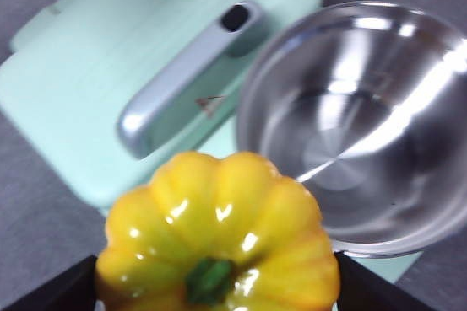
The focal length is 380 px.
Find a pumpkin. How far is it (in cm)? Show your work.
Location: (219, 265)
Opposite edges: (96, 265), (337, 265)
Span in pixels = 337 - 96 = 241 px
True span ≈ 6.6 cm
Depth = focal length × true span / span in pixels = 380 × 6.6 / 241 = 10.4 cm
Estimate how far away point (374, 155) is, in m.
0.299
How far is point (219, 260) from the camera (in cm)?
10.1
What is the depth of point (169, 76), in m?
0.261
